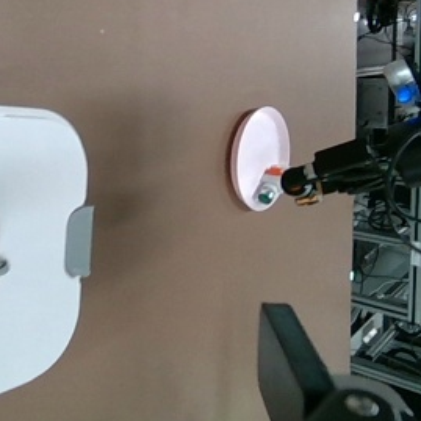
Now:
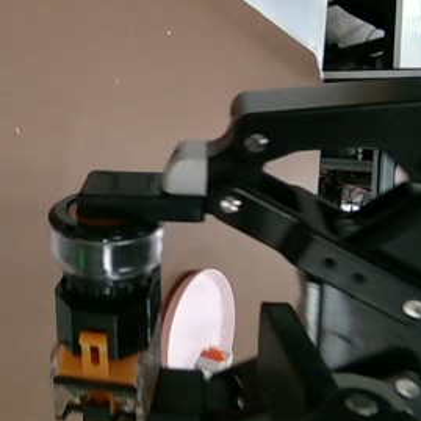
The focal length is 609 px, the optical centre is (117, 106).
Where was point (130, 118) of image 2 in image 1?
[184, 0]
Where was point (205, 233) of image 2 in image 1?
[258, 78]
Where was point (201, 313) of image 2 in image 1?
[261, 142]
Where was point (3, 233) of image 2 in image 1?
[105, 107]
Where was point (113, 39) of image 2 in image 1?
out of view
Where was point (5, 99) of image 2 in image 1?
[89, 10]
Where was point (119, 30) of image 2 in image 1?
out of view
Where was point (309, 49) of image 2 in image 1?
out of view
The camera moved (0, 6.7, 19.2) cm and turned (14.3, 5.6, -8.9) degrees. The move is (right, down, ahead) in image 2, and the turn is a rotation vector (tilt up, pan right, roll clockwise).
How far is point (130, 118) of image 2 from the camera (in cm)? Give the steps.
Match in image 1: (184, 0)
Lens distortion: small
Without the rotation = (184, 0) rotated by (-14.3, -5.6, 8.9) degrees = (127, 160)
Shift in y = 160 − 118 = 42 px
Pixels from centre = 160 − 106 = 54 px
Depth = (focal length × move down − pixels from centre × move ahead) ÷ shift = (609 × 6.7 − 54 × 19.2) ÷ 42 = (4080.3 − 1036.8) ÷ 42 = 3043.5 ÷ 42 = 72.5 cm
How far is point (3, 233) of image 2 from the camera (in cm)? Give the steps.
Match in image 1: (105, 107)
Lens distortion: small
Without the rotation = (105, 107) rotated by (-14.3, -5.6, 8.9) degrees = (32, 256)
Shift in x = 32 − 3 = 29 px
Pixels from centre = 32 − 117 = -85 px
Depth = (focal length × move right − pixels from centre × move ahead) ÷ shift = (609 × 0 − (-85) × 19.2) ÷ 29 = (0 − (-1632)) ÷ 29 = 1632 ÷ 29 = 56.3 cm
